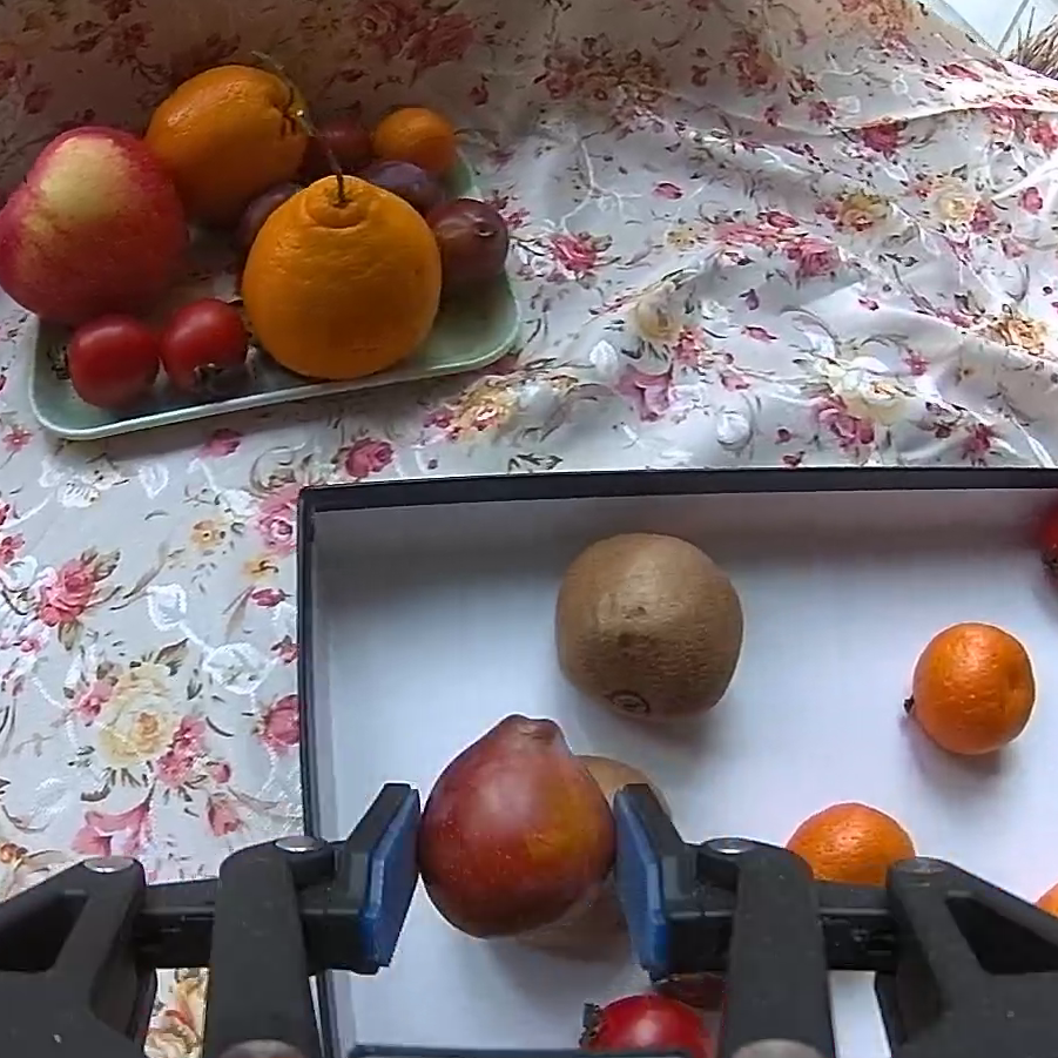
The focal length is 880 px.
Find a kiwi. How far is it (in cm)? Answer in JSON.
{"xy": [648, 622], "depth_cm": 22.7}
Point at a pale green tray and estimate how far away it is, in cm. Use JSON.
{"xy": [480, 352], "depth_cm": 31.1}
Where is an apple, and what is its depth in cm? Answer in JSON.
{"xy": [86, 224], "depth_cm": 24.7}
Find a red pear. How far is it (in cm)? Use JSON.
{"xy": [516, 835], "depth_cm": 13.3}
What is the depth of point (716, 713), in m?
0.264
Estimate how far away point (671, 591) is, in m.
0.231
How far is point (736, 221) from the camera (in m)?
0.368
